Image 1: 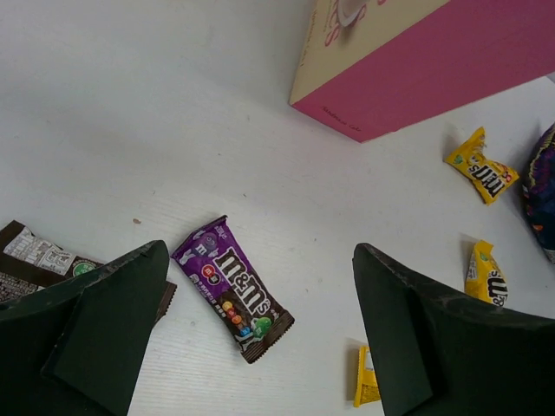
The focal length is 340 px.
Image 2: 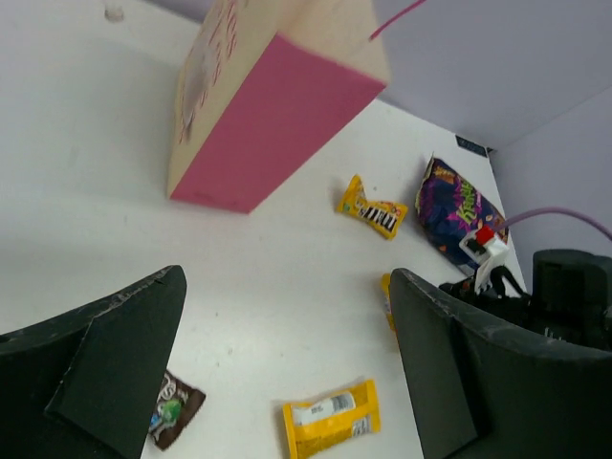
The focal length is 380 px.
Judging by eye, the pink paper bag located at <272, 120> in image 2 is 332 millimeters from the camera.
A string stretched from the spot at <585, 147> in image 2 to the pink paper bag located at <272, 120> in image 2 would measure 773 millimeters.
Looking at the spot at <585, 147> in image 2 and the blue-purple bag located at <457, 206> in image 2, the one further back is the spot at <585, 147> in image 2.
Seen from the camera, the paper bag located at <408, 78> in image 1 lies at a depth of 293 millimeters.
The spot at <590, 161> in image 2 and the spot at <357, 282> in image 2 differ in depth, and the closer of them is the spot at <357, 282> in image 2.
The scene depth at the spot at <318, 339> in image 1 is 366 millimeters.
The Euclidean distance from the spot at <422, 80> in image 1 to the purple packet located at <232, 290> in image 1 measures 249 millimeters.
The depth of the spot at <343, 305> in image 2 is 531 millimeters.
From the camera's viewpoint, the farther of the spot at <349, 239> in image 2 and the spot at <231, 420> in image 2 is the spot at <349, 239> in image 2.
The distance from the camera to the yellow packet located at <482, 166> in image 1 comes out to 474 millimeters.
